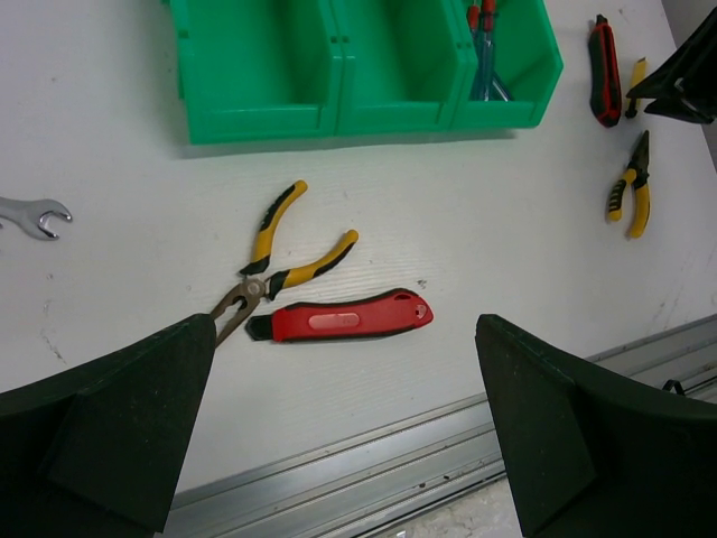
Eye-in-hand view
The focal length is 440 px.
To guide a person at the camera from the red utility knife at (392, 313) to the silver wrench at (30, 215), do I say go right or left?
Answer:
left
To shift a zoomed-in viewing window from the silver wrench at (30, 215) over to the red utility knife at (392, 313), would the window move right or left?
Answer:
right
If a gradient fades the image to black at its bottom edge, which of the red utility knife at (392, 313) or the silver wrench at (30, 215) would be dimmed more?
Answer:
the red utility knife
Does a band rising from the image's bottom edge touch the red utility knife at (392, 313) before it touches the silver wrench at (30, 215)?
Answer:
yes
